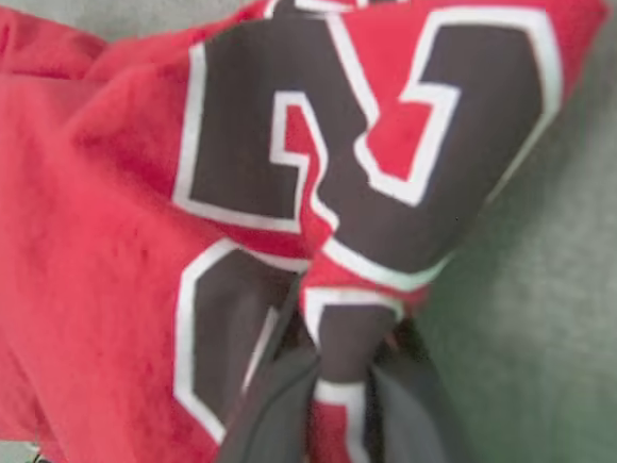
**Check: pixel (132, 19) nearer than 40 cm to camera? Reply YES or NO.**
YES

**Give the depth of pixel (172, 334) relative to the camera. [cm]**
roughly 10.2 cm

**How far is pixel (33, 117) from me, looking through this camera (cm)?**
roughly 13.3 cm

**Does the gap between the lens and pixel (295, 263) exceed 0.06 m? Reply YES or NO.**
YES

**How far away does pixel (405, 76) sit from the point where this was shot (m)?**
roughly 0.086 m

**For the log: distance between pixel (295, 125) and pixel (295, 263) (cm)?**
roughly 2.9 cm

